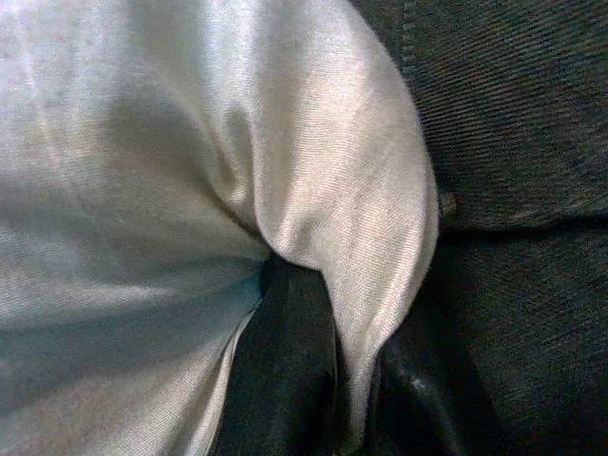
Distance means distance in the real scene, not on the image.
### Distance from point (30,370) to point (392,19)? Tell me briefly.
Approximately 9.8 centimeters.

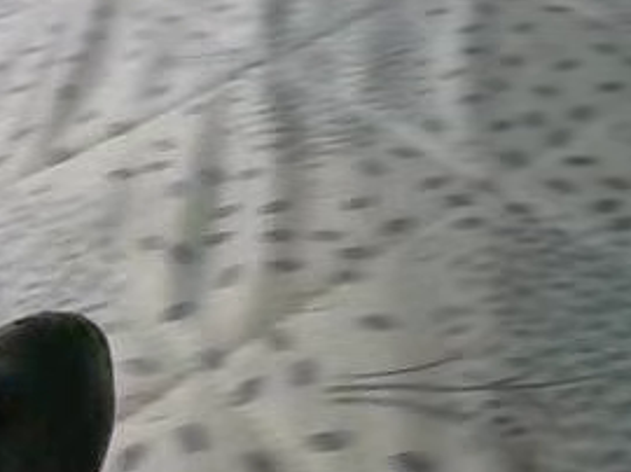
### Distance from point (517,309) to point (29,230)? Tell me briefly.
Approximately 13.6 centimeters.

